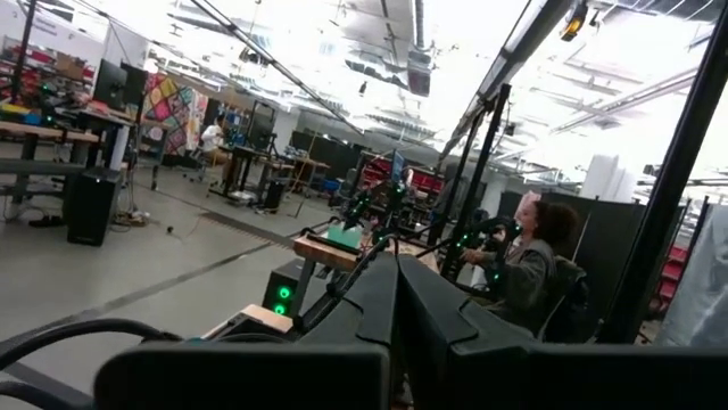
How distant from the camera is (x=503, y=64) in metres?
2.664

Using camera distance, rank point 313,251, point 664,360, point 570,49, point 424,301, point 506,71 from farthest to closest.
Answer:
point 570,49 → point 506,71 → point 313,251 → point 424,301 → point 664,360

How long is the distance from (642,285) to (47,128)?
398.5 centimetres

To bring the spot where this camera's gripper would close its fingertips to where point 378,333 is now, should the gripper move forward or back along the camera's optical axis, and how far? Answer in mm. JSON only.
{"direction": "back", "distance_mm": 49}

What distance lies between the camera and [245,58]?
223.88 inches

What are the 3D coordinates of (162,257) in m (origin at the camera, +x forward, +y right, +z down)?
(3.256, -1.816, 0.444)

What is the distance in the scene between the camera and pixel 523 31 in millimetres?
2282

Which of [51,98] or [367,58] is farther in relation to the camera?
[367,58]

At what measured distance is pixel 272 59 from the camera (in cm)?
558.7

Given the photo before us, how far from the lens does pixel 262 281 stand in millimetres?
3441

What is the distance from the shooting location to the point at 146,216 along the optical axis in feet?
13.143

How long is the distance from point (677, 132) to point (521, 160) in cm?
500.8

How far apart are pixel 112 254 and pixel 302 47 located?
395.5 cm

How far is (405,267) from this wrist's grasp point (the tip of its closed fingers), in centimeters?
1.8

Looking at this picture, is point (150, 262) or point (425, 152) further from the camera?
point (425, 152)

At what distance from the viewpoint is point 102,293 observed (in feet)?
7.989

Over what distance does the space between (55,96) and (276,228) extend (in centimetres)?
281.5

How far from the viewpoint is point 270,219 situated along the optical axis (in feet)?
18.518

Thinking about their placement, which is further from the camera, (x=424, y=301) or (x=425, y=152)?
(x=425, y=152)

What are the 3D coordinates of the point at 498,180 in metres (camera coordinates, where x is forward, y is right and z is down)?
(5.471, 1.969, -0.407)

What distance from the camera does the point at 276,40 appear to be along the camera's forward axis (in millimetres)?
5558

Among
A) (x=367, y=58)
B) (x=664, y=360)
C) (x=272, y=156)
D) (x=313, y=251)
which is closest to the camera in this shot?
(x=664, y=360)

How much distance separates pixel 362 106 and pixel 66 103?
365.5 cm

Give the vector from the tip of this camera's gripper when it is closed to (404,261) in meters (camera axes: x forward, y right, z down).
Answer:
(-0.014, 0.000, -0.005)

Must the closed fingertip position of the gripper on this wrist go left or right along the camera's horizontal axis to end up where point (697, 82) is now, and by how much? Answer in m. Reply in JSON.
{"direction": "right", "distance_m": 0.561}

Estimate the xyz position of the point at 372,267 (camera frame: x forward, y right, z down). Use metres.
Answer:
(0.091, 0.002, 0.015)

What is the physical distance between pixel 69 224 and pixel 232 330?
3.158 meters
